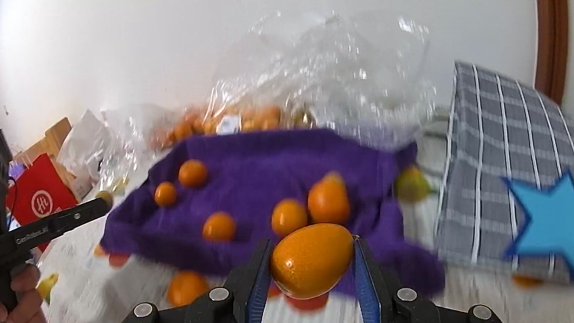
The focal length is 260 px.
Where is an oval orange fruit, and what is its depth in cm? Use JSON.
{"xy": [313, 259], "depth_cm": 10.3}
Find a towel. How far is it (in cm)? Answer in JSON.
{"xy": [266, 167], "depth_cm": 34.6}
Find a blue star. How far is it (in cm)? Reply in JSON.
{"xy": [529, 188], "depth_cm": 20.5}
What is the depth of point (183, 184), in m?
0.324
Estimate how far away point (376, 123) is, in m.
0.318
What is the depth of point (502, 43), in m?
0.355
